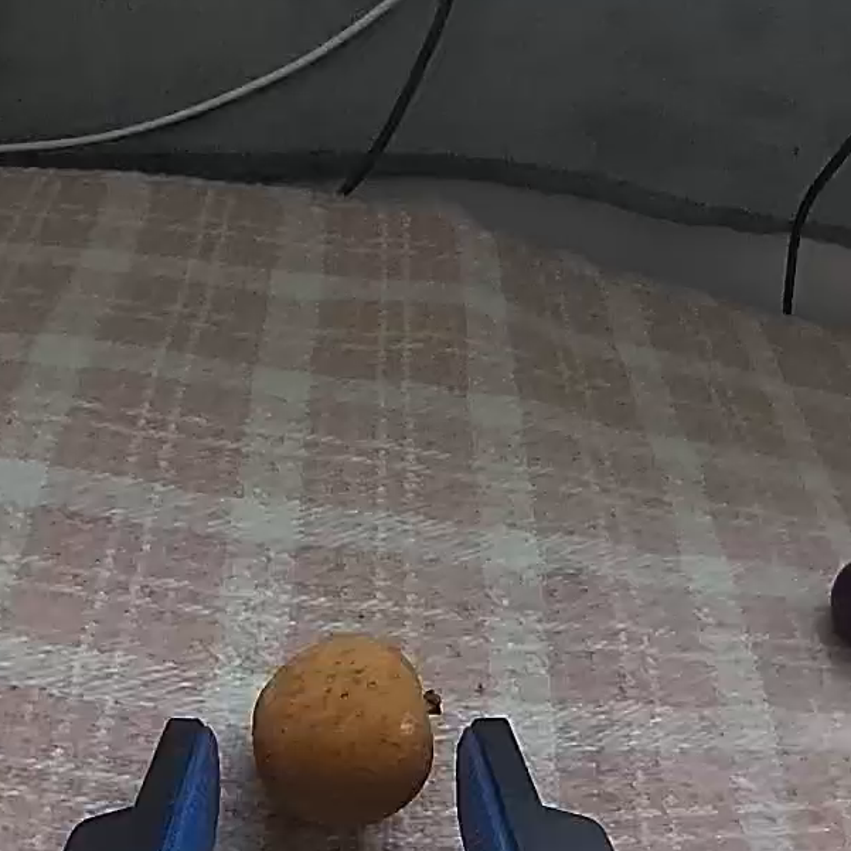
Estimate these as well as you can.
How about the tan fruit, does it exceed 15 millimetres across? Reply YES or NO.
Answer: YES
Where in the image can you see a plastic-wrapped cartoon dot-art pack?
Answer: Not in this picture
